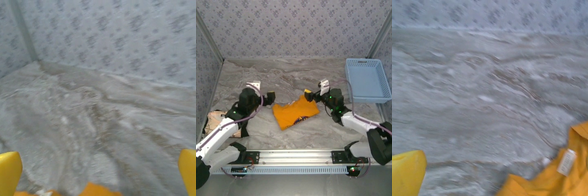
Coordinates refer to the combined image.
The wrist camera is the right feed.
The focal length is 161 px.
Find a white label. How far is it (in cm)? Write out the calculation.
Location: (567, 162)
Opposite edges: (561, 173), (573, 150)
Size in pixels = sqrt((573 - 561)^2 + (173 - 150)^2) = 26 px
Real size ≈ 4.5 cm
Distance = focal length * real size / size in pixels = 161 * 4.5 / 26 = 27.9 cm
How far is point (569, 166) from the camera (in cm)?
26.6
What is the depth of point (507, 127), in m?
0.32
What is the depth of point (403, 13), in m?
0.44
